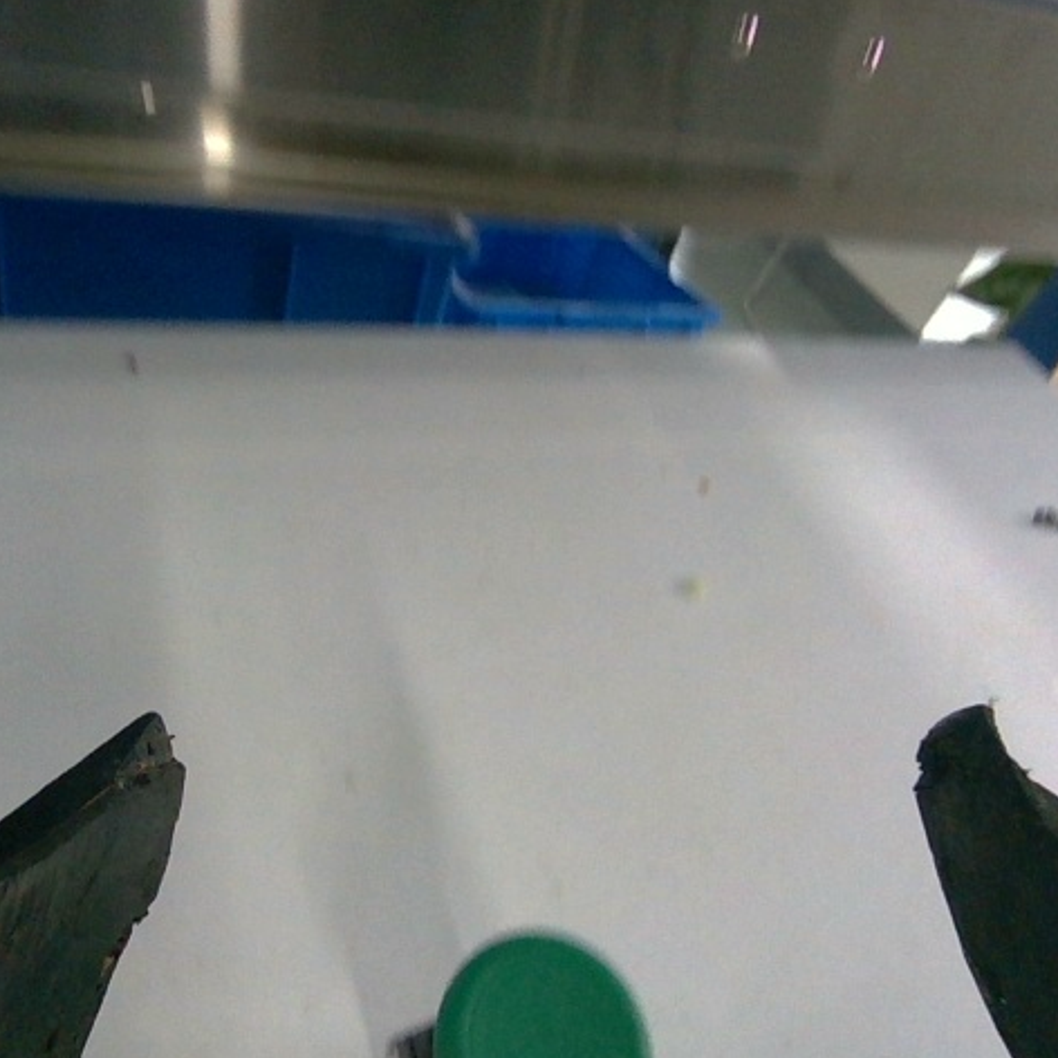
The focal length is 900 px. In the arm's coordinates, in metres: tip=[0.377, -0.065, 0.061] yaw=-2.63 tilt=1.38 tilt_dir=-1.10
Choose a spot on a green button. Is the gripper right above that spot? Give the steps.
Green button: pixel (543, 1012)
Going straight down, the gripper lands at: (430, 1028)
Gap right in the picture ≈ 0.021 m
Gap up in the picture ≈ 0.004 m
Picture right, in the arm's axes = (cos(yaw), sin(yaw)) = (cos(-2.63), sin(-2.63)) = (-0.872, -0.490)
Picture up, in the arm's axes = (-sin(yaw), cos(yaw)) = (0.490, -0.872)
Move = gap right · picture right + gap up · picture up = 0.021 · (-0.872, -0.490) + 0.004 · (0.490, -0.872) = (-0.016, -0.014) m
Target = tip + move = (0.377, -0.065) + (-0.016, -0.014) = (0.361, -0.079) m
Length of the move = √((-0.016)² + (-0.014)²) = 0.021 m
Lined up (within 0.02 m)? 0.021 ≥ 0.02, so no
